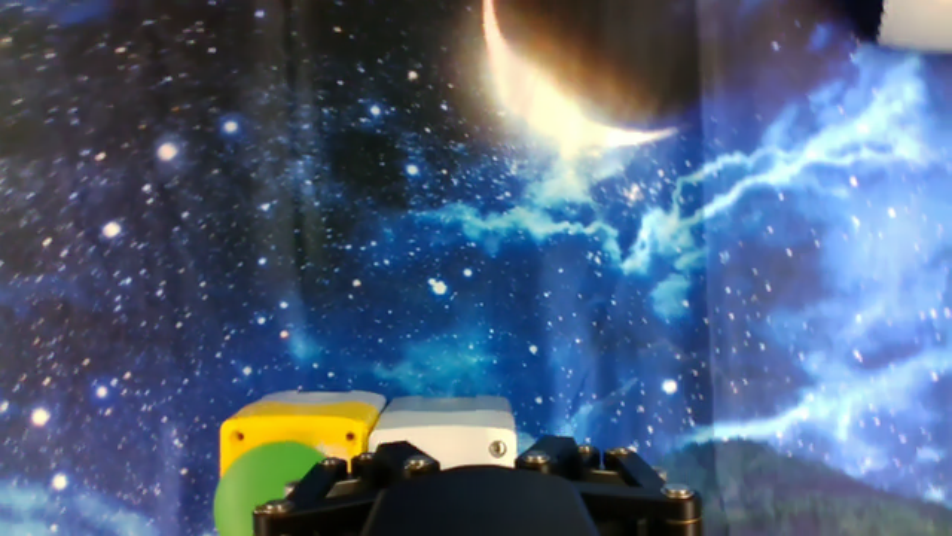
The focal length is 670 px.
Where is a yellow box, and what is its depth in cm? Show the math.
Pixel: (319, 419)
Endpoints: (220, 438), (376, 417)
Size in pixels = √((376 − 220)² + (438 − 417)²) = 157 px
Real size ≈ 7.3 cm
Depth = focal length × real size ÷ size in pixels = 670 × 7.3 ÷ 157 = 31.2 cm
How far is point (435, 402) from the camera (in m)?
0.367
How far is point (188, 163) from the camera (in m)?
0.371
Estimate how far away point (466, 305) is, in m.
0.386
